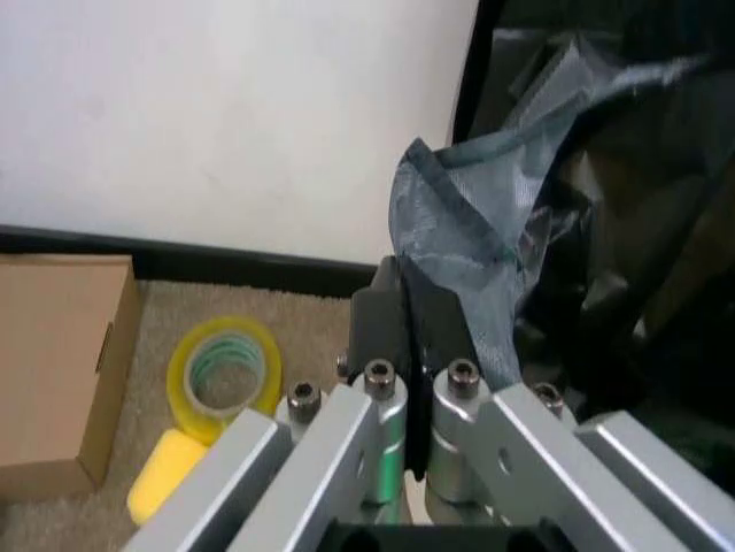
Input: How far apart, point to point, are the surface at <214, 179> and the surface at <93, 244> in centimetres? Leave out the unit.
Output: 17.8
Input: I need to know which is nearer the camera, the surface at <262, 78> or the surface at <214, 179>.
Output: surface at <262, 78>
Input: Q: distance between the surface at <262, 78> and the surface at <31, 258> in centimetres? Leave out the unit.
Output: 31.2
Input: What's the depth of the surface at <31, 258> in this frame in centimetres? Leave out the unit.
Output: 41.8
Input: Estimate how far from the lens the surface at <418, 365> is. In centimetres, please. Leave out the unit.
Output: 9.6
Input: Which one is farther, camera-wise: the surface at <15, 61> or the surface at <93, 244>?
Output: surface at <93, 244>
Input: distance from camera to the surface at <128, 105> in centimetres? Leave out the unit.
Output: 38.3
